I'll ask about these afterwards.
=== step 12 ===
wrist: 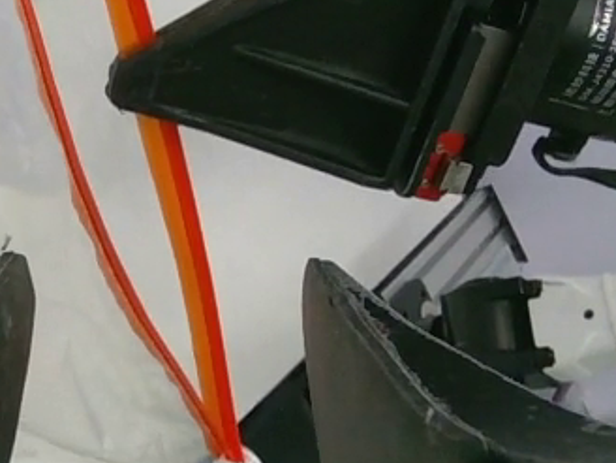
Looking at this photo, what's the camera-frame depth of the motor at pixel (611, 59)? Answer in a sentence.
The camera is separated from the motor at pixel (611, 59) by 8.8 inches.

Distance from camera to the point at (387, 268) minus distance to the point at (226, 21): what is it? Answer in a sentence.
The point at (387, 268) is farther from the camera than the point at (226, 21) by 21.0 inches.

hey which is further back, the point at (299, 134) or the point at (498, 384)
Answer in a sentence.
Between the point at (498, 384) and the point at (299, 134), the one that lies farther from the camera is the point at (299, 134).

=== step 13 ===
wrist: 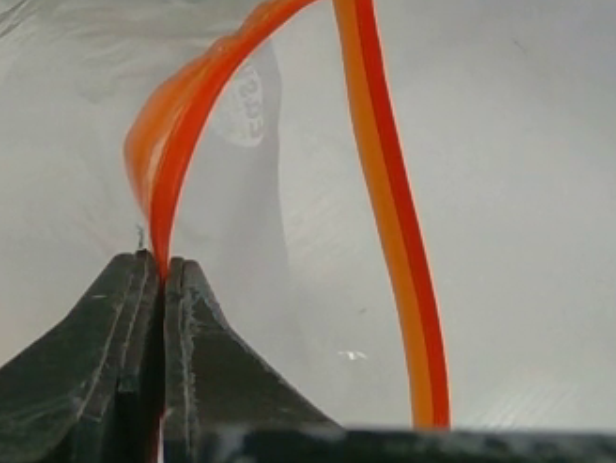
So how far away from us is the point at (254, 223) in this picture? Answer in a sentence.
Measured from the camera, the point at (254, 223) is 16.9 inches away.

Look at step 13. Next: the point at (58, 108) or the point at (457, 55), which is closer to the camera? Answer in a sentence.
Measured from the camera, the closer of the point at (58, 108) and the point at (457, 55) is the point at (58, 108).

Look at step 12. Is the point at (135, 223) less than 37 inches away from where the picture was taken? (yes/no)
yes

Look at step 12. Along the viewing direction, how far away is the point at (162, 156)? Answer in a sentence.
The z-distance from the camera to the point at (162, 156) is 8.9 inches.

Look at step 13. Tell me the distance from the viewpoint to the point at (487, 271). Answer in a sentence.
Relative to the camera, the point at (487, 271) sits at a depth of 18.3 inches.

